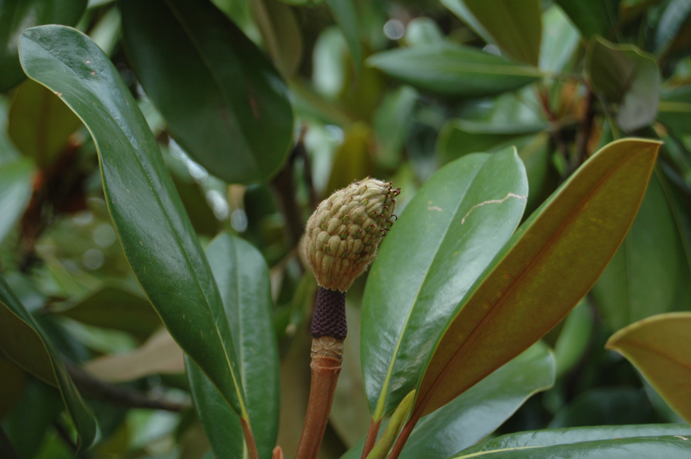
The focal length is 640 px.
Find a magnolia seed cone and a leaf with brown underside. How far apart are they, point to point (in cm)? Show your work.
Magnolia seed cone: at (349, 232), depth ≈ 27.9 cm
Leaf with brown underside: at (539, 270), depth ≈ 25.5 cm
Offset in the image plane ≈ 7.8 cm
Depth offset = 27.9 - 25.5 = 2.4 cm
Distance = sqrt(offset in the image plane^2 + depth offset^2) = sqrt(7.8^2 + 2.4^2) = 8.2 cm
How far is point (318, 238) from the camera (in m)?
0.284
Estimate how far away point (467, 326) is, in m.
0.263
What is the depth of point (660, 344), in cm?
25.0
